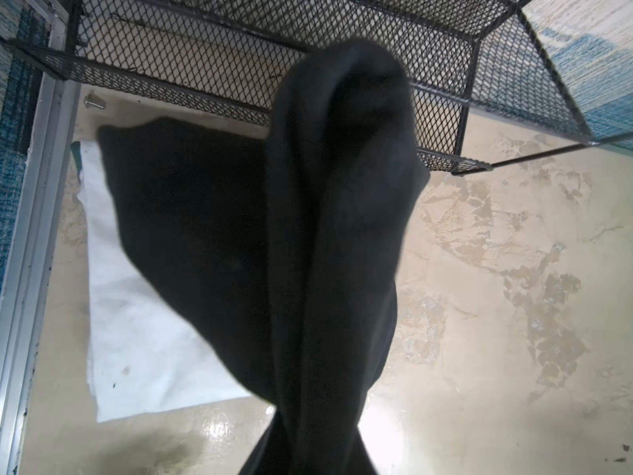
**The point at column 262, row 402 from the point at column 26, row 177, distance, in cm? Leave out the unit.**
33

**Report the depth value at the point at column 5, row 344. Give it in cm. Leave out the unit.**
26

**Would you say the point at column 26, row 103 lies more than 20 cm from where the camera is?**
Yes.

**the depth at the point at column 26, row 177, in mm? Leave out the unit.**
270

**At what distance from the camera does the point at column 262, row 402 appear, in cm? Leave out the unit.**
30

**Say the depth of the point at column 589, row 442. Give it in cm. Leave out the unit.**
39

